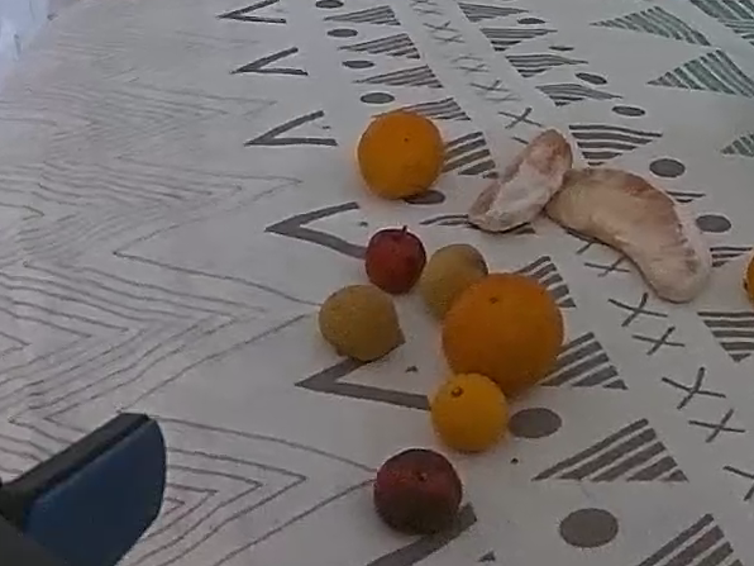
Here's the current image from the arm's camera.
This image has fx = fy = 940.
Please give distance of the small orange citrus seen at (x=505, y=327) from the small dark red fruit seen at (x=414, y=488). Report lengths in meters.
0.068
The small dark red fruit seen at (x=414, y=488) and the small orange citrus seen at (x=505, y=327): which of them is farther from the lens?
small orange citrus
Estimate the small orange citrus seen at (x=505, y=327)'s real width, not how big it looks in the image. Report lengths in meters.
0.039
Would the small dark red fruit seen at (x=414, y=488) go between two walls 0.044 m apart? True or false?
True.
